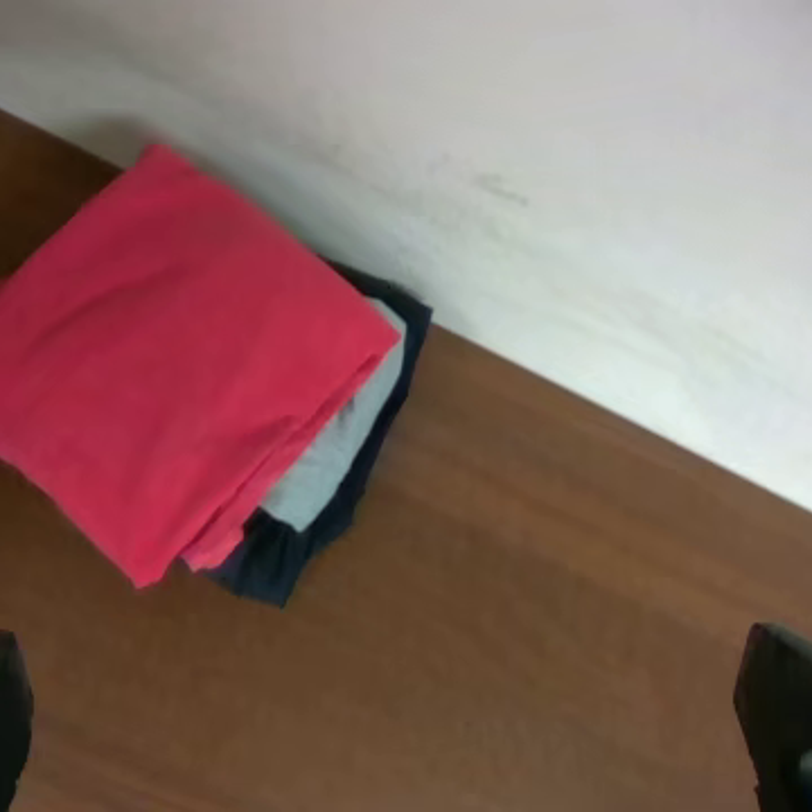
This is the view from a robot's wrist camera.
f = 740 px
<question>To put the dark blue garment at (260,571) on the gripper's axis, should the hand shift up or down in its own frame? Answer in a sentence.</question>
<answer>You'd move down.</answer>
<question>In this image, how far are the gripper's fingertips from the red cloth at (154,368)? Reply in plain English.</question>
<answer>Distance from the fingertips to the red cloth at (154,368): 382 mm.</answer>
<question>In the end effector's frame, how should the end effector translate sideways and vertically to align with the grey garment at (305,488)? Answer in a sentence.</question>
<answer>Go 54 mm to the left and 181 mm down.</answer>
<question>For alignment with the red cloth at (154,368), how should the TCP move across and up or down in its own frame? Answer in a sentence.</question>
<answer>To center the red cloth at (154,368) on the tool axis, the gripper moves 143 mm to the left and 102 mm down.</answer>
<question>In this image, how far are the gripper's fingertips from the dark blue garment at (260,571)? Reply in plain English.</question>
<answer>Distance from the fingertips to the dark blue garment at (260,571): 410 mm.</answer>
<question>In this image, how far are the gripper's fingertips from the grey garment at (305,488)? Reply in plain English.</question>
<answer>Distance from the fingertips to the grey garment at (305,488): 379 mm.</answer>
